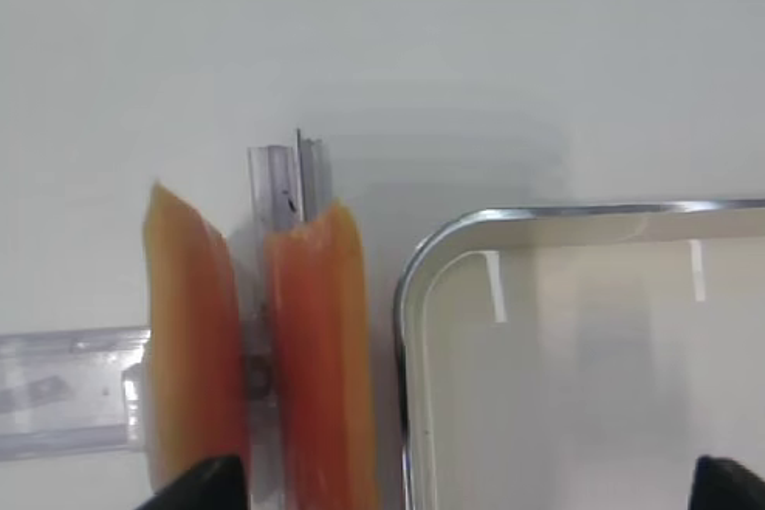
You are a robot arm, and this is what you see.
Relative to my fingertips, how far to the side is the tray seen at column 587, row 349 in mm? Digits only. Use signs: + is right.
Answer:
41
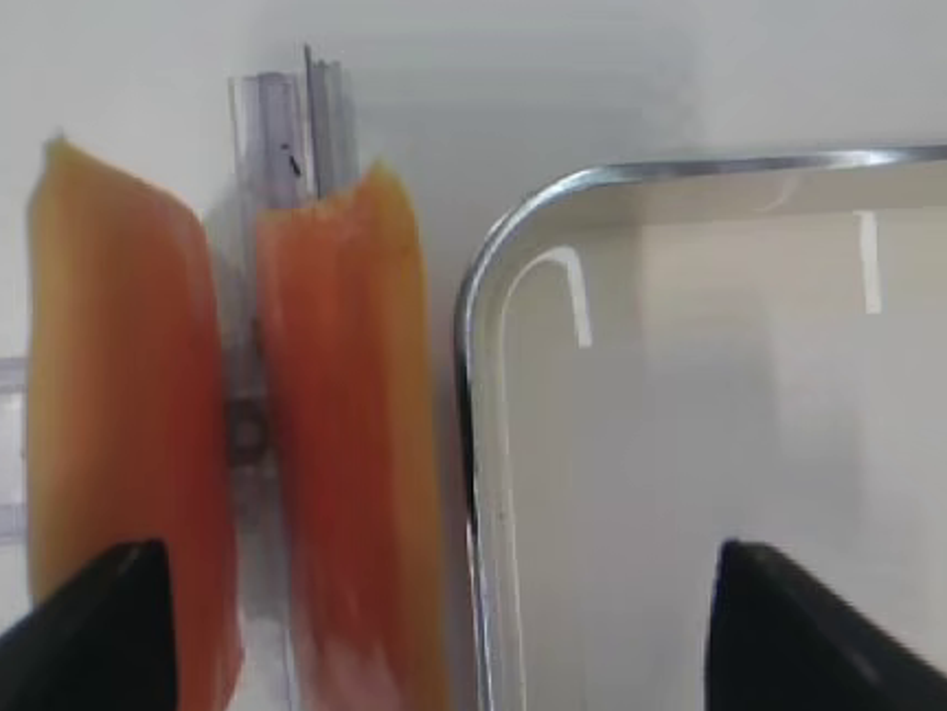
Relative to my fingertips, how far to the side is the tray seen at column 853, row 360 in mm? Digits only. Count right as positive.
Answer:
87
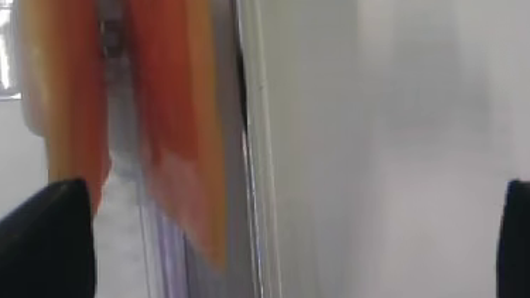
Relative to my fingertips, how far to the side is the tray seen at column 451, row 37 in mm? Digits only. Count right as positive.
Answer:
61
